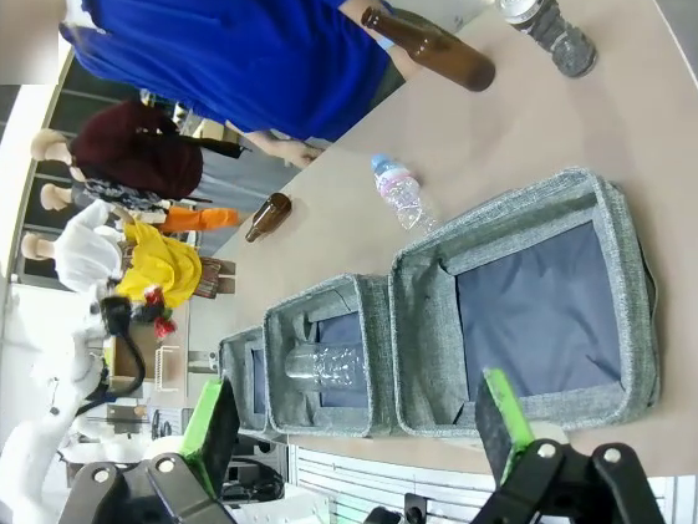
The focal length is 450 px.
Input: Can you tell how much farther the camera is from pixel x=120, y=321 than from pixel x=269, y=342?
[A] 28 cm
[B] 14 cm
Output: B
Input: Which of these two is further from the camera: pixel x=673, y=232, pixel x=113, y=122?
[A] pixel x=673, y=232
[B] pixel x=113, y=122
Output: B
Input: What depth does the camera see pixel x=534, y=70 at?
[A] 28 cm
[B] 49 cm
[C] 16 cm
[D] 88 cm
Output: B
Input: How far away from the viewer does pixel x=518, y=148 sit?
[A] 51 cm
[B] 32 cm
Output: A
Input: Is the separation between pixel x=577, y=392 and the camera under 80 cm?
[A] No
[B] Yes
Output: B
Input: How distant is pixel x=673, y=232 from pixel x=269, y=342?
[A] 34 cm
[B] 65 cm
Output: B
